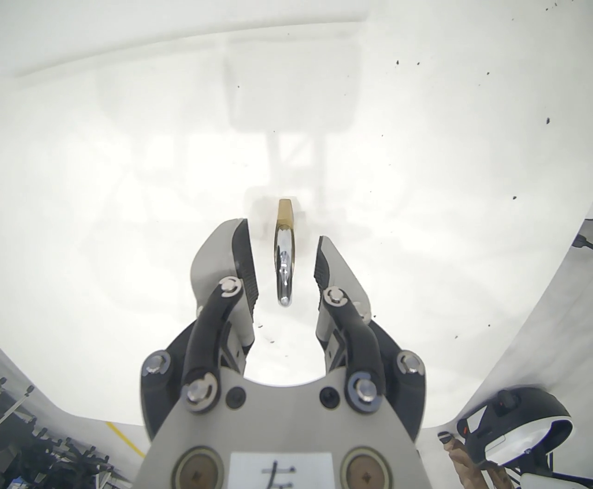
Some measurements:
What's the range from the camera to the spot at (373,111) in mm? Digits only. 118
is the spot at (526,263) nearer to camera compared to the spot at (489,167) Nope.
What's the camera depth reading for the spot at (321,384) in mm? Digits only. 61
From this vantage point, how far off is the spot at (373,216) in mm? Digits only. 148
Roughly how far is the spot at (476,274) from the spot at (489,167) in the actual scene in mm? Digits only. 87
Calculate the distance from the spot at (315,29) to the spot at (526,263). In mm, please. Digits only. 228
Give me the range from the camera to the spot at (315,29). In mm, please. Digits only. 100
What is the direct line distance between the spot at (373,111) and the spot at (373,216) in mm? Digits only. 62
